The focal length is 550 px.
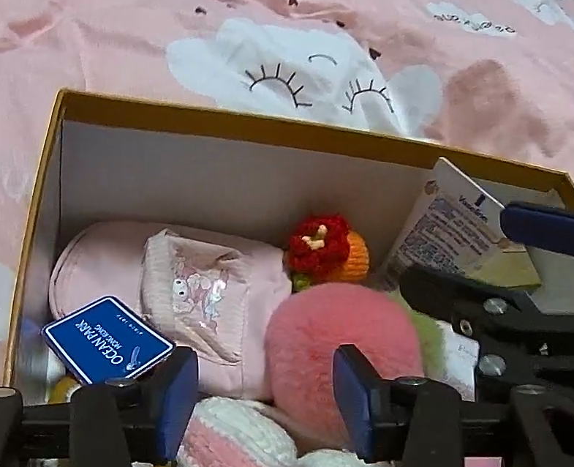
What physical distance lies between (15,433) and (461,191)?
0.24m

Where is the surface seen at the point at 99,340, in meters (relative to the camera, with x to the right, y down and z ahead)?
(-0.079, 0.045, 0.218)

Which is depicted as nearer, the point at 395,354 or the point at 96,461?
the point at 96,461

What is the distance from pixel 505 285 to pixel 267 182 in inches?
6.20

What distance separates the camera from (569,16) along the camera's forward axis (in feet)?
3.31

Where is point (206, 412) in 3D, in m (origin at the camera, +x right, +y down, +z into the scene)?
(-0.034, 0.076, 0.221)

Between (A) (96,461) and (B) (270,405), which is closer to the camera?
(A) (96,461)

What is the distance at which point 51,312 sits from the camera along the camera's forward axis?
0.24m

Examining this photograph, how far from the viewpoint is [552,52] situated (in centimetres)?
79.7

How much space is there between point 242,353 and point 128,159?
0.11 meters

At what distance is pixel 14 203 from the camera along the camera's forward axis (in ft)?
0.84

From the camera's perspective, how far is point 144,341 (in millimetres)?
215

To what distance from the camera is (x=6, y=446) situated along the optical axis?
0.243 feet

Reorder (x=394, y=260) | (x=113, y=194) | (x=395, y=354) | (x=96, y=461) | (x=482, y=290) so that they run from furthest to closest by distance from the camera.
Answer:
(x=394, y=260) > (x=113, y=194) > (x=395, y=354) > (x=482, y=290) > (x=96, y=461)

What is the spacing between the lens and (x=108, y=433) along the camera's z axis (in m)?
0.08

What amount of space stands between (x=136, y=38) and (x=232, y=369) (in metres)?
0.27

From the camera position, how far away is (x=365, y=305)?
24.6 centimetres
